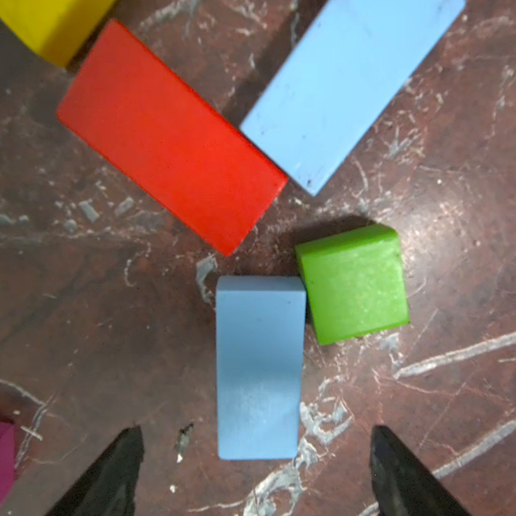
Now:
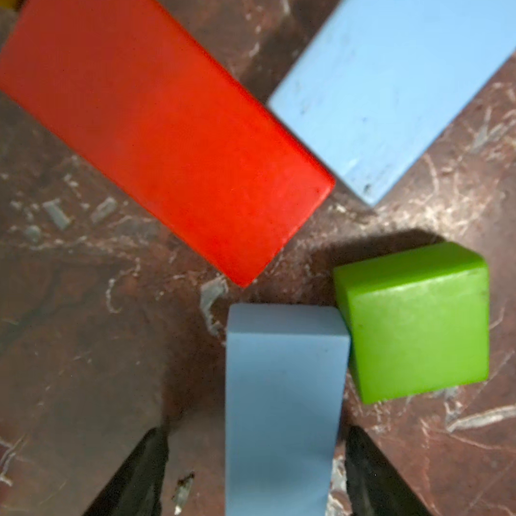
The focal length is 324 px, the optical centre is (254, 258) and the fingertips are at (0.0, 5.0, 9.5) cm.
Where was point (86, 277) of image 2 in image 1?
[109, 258]
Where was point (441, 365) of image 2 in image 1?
[373, 312]
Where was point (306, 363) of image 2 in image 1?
[275, 312]
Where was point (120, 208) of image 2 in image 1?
[136, 205]
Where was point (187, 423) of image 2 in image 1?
[186, 378]
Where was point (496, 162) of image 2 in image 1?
[406, 165]
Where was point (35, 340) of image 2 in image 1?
[68, 310]
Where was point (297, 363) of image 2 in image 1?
[268, 313]
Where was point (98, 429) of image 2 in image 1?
[114, 386]
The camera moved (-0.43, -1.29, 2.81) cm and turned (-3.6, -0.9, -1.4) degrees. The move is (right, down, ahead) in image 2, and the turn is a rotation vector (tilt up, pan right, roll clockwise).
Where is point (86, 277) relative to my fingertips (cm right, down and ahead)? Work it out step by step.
In image 1: (109, 258)
Lens distortion: small
Without the rotation = (109, 258) rotated by (3.6, 0.9, 1.4) degrees = (115, 234)
Shift in y = 234 − 277 = -43 px
Pixels from centre = 234 − 258 = -24 px
Depth = (focal length × move down − pixels from centre × move ahead) ÷ shift = (324 × (-1.29) − (-24) × 2.81) ÷ (-43) = (-417.96 − (-67.44)) ÷ (-43) = -350.52 ÷ (-43) = 8.2 cm
Right of the camera = (x − centre x) × depth ÷ focal length = (86 − 254) × 8.2 ÷ 324 = -4.3 cm
Down from the camera = (y − centre y) × depth ÷ focal length = (277 − 258) × 8.2 ÷ 324 = 0.5 cm
Offset = (right, down, depth) − fingertips = (-4.3, 0.5, 8.2) − (0.0, 5.0, 9.5) = (-4.3, -4.5, -1.3) cm
Would the fingertips close on that exact spot? no
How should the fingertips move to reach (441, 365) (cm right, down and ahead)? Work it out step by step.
In image 1: (373, 312)
Lens distortion: small
Without the rotation = (373, 312) rotated by (3.6, 0.9, 1.4) degrees = (377, 294)
Shift in y = 294 − 365 = -71 px
Pixels from centre = 294 − 258 = 36 px
Depth = (focal length × move down − pixels from centre × move ahead) ÷ shift = (324 × (-1.29) − 36 × 2.81) ÷ (-71) = (-417.96 − 101.16) ÷ (-71) = -519.12 ÷ (-71) = 7.3 cm
Right of the camera = (x − centre x) × depth ÷ focal length = (441 − 254) × 7.3 ÷ 324 = 4.2 cm
Down from the camera = (y − centre y) × depth ÷ focal length = (365 − 258) × 7.3 ÷ 324 = 2.4 cm
Offset = (right, down, depth) − fingertips = (4.2, 2.4, 7.3) − (0.0, 5.0, 9.5) = (4.2, -2.6, -2.2) cm
Would the fingertips close on that exact spot? no
